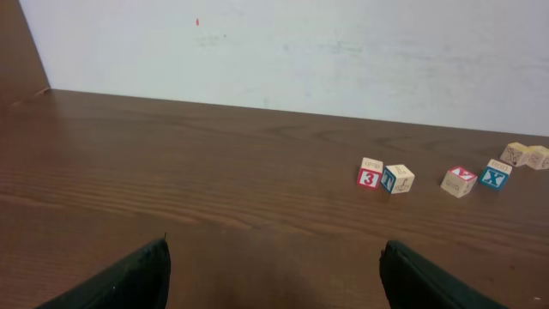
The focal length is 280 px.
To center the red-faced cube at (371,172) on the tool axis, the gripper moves 13 cm to the right and 12 cm down.
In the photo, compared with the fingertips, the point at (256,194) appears higher.
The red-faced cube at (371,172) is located 32 cm from the end effector's fingertips.
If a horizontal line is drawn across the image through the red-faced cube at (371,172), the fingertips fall below it.
